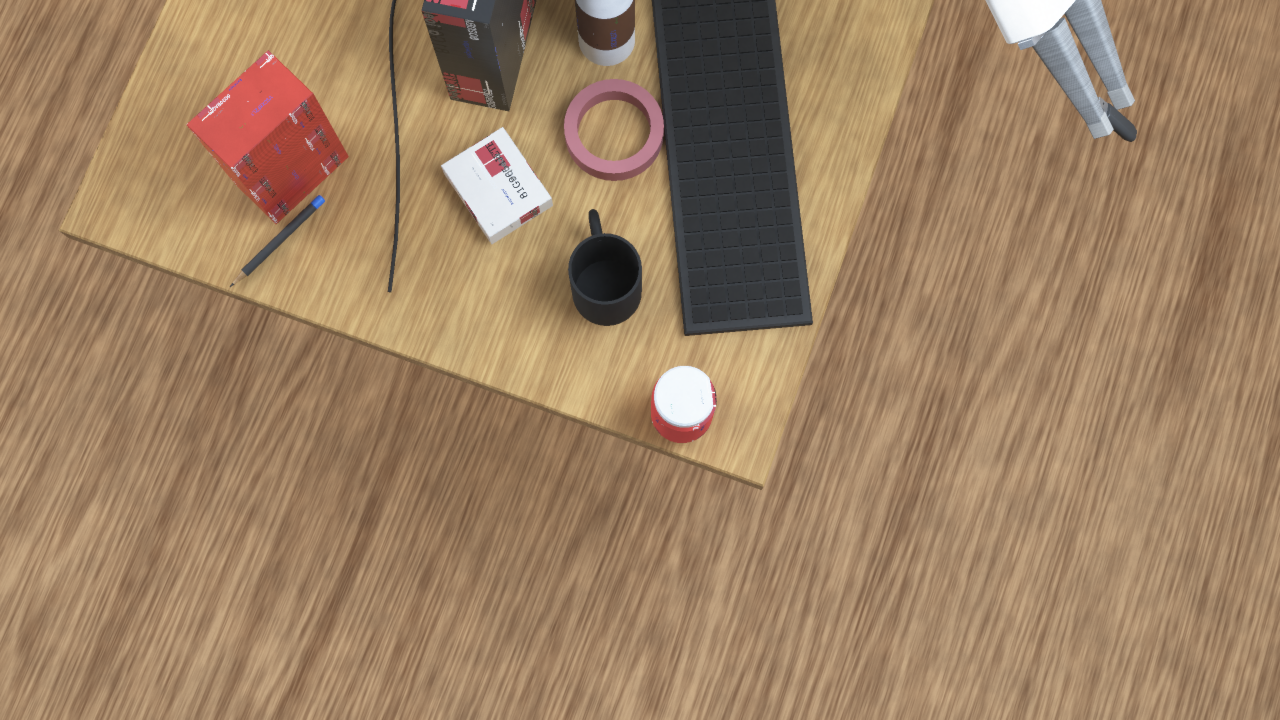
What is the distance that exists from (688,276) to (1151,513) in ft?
3.379

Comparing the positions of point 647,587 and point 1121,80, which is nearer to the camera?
point 1121,80

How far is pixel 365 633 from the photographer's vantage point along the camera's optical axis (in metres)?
2.141

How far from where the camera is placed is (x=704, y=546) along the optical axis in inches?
85.36

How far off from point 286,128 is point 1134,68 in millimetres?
1477

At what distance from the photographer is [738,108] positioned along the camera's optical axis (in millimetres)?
1531

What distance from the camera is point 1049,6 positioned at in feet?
3.542

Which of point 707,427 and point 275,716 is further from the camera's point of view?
point 275,716

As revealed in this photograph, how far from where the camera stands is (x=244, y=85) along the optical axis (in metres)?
1.369

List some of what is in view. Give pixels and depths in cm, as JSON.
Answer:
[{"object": "keyboard", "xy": [730, 166], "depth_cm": 151.8}, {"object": "plug", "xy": [1119, 122], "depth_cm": 115.3}]

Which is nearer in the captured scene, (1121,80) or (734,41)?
(1121,80)

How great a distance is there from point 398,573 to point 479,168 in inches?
33.39

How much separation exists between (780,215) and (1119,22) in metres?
1.106

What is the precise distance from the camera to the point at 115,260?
88.84 inches

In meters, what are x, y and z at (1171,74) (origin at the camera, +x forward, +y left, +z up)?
(2.322, -0.836, 0.449)

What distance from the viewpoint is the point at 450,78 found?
4.889 ft

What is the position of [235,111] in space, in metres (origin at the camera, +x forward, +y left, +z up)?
(1.364, 0.374, 0.230)

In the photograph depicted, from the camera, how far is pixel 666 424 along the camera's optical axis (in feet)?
4.588
